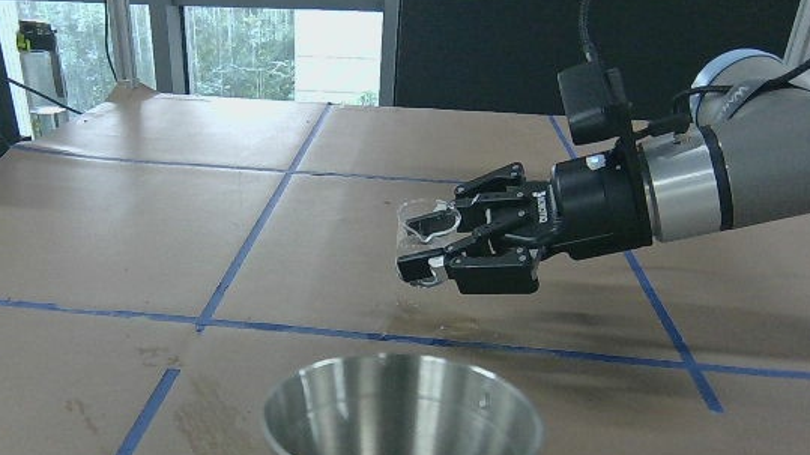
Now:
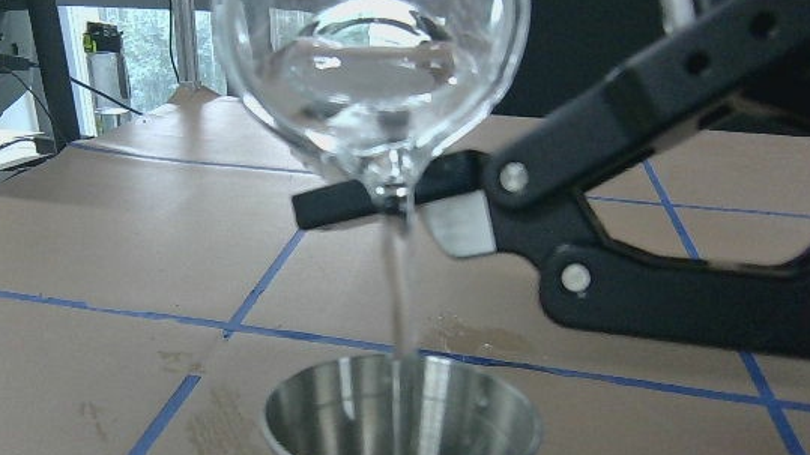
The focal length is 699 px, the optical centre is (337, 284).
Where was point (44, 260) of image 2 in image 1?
[5, 264]
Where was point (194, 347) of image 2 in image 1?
[169, 342]
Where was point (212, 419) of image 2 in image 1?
[197, 408]
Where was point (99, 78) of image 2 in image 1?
[34, 77]
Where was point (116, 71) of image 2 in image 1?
[51, 69]
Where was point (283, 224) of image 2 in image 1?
[238, 221]
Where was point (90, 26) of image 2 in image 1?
[23, 25]
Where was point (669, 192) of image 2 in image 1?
hidden
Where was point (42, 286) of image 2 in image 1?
[8, 289]
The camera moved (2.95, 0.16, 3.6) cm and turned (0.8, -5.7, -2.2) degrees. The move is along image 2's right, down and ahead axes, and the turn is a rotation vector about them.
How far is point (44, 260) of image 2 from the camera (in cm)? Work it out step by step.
In image 1: (5, 264)
Lens distortion: small
Without the rotation = (5, 264) rotated by (-0.8, 5.7, 2.2) degrees = (88, 263)
Disparity in x = 88 - 44 = 44 px
Pixels from centre = 88 - 337 = -249 px
Depth = (focal length * move right - pixels from centre * move ahead) / disparity = (699 * 2.95 - (-249) * 3.6) / 44 = (2062.05 - (-896.4)) / 44 = 2958.45 / 44 = 67.2 cm
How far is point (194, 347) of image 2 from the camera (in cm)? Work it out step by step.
In image 1: (169, 342)
Lens distortion: small
Without the rotation = (169, 342) rotated by (-0.8, 5.7, 2.2) degrees = (239, 346)
Disparity in x = 239 - 194 = 45 px
Pixels from centre = 239 - 337 = -98 px
Depth = (focal length * move right - pixels from centre * move ahead) / disparity = (699 * 2.95 - (-98) * 3.6) / 45 = (2062.05 - (-352.8)) / 45 = 2414.85 / 45 = 53.7 cm
